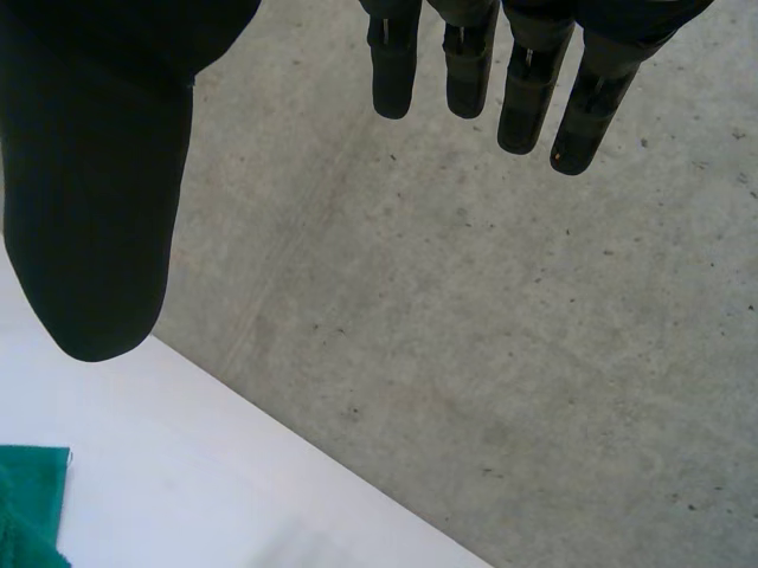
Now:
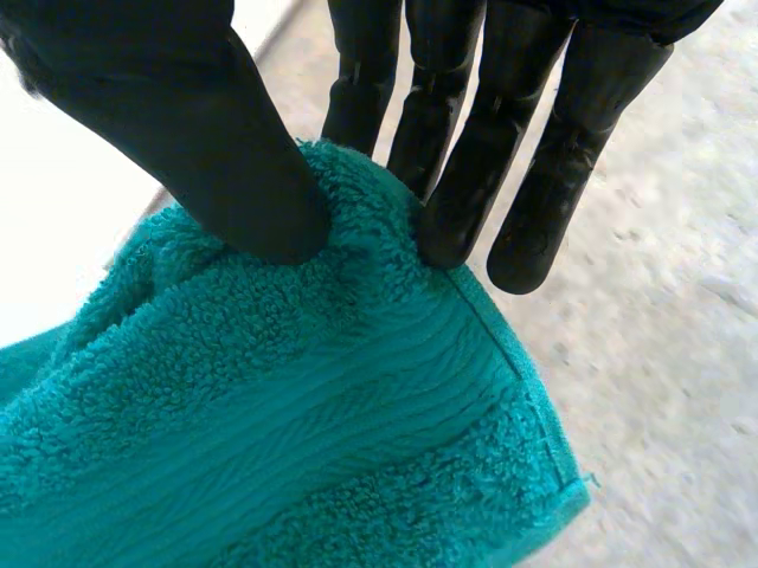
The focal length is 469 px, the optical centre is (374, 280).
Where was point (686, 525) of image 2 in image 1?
[574, 337]
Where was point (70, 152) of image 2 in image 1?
out of view
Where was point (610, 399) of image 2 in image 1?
[507, 248]
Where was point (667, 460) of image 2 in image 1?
[556, 289]
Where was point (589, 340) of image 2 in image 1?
[484, 200]
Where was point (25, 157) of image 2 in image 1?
out of view
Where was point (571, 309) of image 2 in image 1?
[466, 174]
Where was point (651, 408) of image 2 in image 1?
[541, 249]
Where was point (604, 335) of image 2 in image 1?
[497, 193]
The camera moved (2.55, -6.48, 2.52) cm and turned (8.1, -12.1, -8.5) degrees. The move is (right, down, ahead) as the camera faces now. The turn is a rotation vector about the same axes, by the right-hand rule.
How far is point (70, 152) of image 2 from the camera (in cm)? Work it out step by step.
Same point in image 1: out of view, so can't triangulate
Depth by eye: about 78.1 cm
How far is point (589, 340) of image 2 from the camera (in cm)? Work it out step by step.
Same point in image 1: (484, 200)
Lens distortion: small
With the camera's turn undone = (484, 200) rotated by (-8.1, 12.1, 8.5) degrees = (600, 289)
Shift in y = 289 - 340 = -51 px
Pixels from centre = 289 - 280 = 9 px
Depth = (focal length * move down - pixels from centre * move ahead) / shift = (469 * (-6.48) - 9 * 2.52) / (-51) = (-3039.12 - 22.68) / (-51) = -3061.8 / (-51) = 60.0 cm
